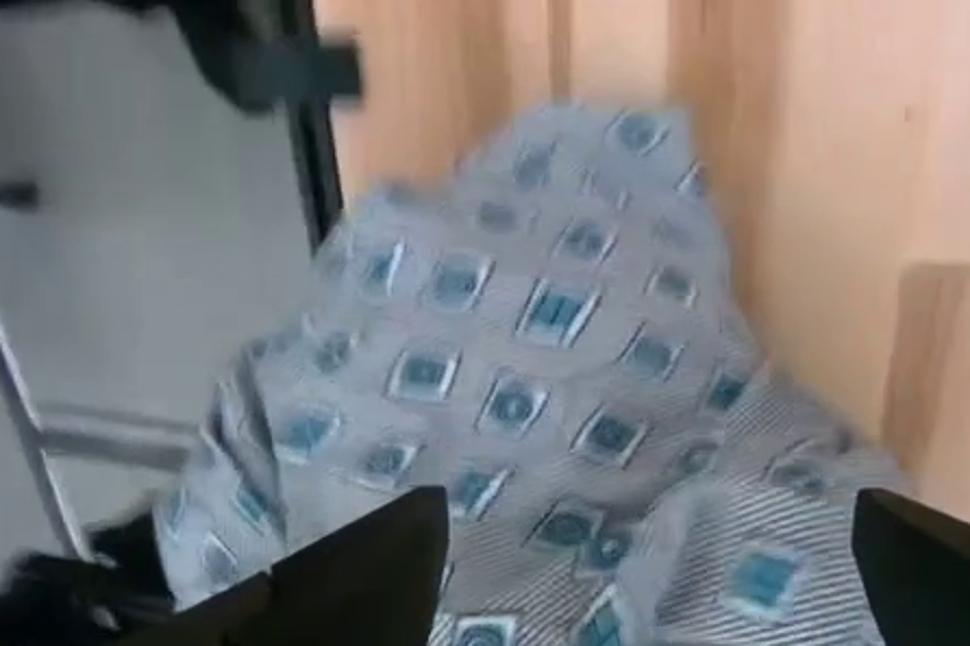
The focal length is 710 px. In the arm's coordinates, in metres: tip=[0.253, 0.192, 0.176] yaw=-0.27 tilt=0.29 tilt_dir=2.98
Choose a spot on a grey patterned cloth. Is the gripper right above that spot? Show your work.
Grey patterned cloth: at (520, 362)
Spot straight below the gripper: (729, 311)
Gap right in the picture ~ -0.051 m
Gap up in the picture ~ -0.006 m
Picture right, in the arm's axes = (cos(yaw), sin(yaw)) = (cos(-0.27), sin(-0.27)) = (0.964, -0.267)
Picture up, in the arm's axes = (-sin(yaw), cos(yaw)) = (0.267, 0.964)
Move = gap right * picture right + gap up * picture up = -0.051 * (0.964, -0.267) + (-0.006) * (0.267, 0.964) = (-0.051, 0.008) m
Target = tip + move = (0.253, 0.192) + (-0.051, 0.008) = (0.202, 0.200) m
Length of the move = sqrt((-0.051)**2 + 0.008**2) = 0.052 m
Lined up (within 0.02 m)? 0.052 >= 0.02, so no
